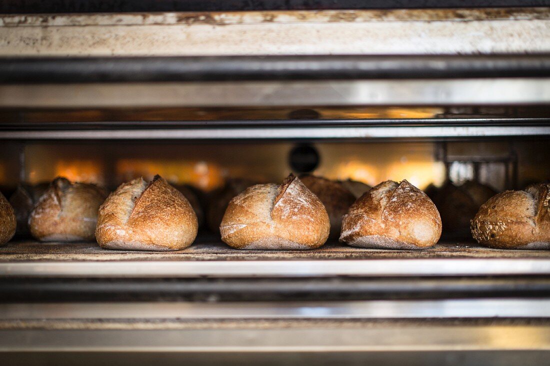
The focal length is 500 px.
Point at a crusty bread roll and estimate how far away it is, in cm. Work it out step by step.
Location: (275, 218)
Opposite edges: (221, 220), (327, 214)
Size in the image = √((327 − 221)² + (220 − 214)²) = 106 px
Actual size ≈ 17.0 cm
Depth = focal length × actual size ÷ size in the image = 500 × 17.0 ÷ 106 = 80.2 cm
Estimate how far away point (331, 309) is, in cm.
65.0
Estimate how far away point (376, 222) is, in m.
0.80
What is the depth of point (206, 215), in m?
1.05
